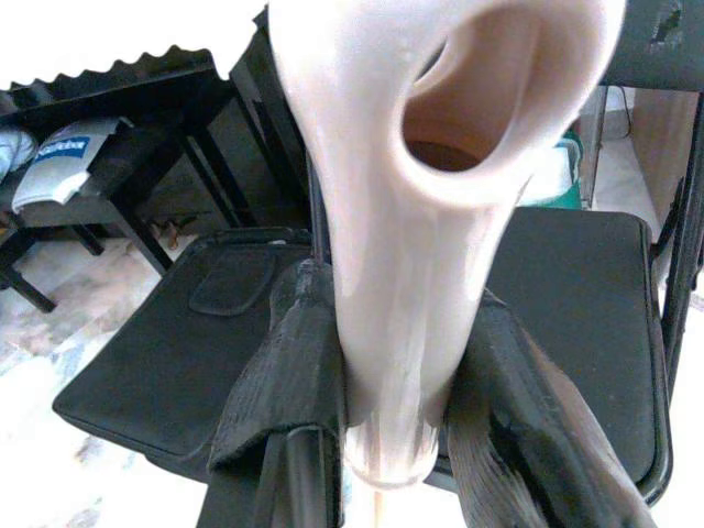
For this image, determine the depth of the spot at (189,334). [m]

0.85

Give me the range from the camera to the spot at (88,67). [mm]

727

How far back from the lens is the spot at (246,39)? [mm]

650

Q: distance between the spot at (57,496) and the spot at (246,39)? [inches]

39

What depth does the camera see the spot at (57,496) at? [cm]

94

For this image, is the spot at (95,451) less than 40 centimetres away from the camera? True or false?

False

